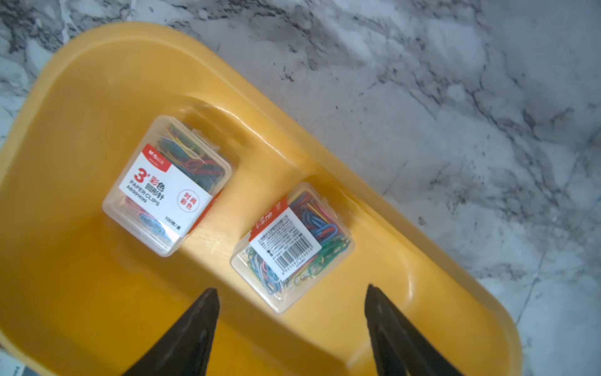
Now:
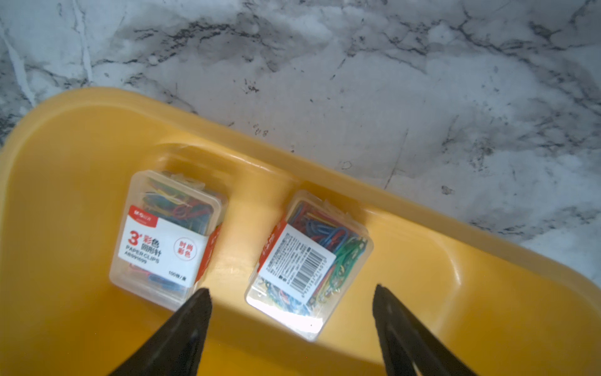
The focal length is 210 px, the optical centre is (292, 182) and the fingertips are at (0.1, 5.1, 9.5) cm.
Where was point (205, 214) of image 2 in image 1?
[216, 175]
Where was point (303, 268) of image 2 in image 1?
[291, 250]
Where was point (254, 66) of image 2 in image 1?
[296, 58]
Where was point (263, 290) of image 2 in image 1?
[245, 260]
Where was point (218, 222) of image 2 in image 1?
[223, 186]
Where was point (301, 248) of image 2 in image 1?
[294, 232]
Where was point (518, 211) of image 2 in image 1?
[469, 255]
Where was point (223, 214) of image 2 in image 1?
[229, 181]
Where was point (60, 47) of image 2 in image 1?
out of view
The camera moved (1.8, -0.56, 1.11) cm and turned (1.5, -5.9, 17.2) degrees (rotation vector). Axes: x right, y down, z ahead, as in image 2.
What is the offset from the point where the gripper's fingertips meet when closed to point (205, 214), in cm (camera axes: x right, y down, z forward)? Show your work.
Same point in image 1: (216, 175)
Lens distortion: small
Without the rotation = (216, 175) rotated by (-1.5, 5.9, -17.2) degrees = (241, 199)
Shift in x = 241 - 205 = 36 px
Pixels from centre = 241 - 292 = -51 px
Depth = (focal length * move right - pixels from centre * move ahead) / shift = (210 * 1.8 - (-51) * 1.11) / 36 = (378 - (-56.61)) / 36 = 434.61 / 36 = 12.1 cm
Right of the camera = (x - centre x) * depth / focal length = (205 - 292) * 12.1 / 210 = -5.0 cm
Down from the camera = (y - centre y) * depth / focal length = (214 - 182) * 12.1 / 210 = 1.8 cm
Offset = (right, down, depth) - fingertips = (-5.0, 1.8, 12.1) - (0.1, 5.1, 9.5) = (-5.1, -3.3, 2.6) cm
Would the fingertips close on that exact spot? no
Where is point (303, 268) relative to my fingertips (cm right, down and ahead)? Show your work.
Same point in image 1: (291, 250)
Lens distortion: small
Without the rotation = (291, 250) rotated by (-1.5, 5.9, -17.2) degrees = (334, 251)
Shift in x = 334 - 303 = 31 px
Pixels from centre = 334 - 292 = 42 px
Depth = (focal length * move right - pixels from centre * move ahead) / shift = (210 * 1.8 - 42 * 1.11) / 31 = (378 - 46.62) / 31 = 331.38 / 31 = 10.7 cm
Right of the camera: about 0.6 cm
Down from the camera: about 4.1 cm
Offset = (right, down, depth) - fingertips = (0.6, 4.1, 10.7) - (0.1, 5.1, 9.5) = (0.5, -1.0, 1.2) cm
Would the fingertips close on that exact spot? maybe
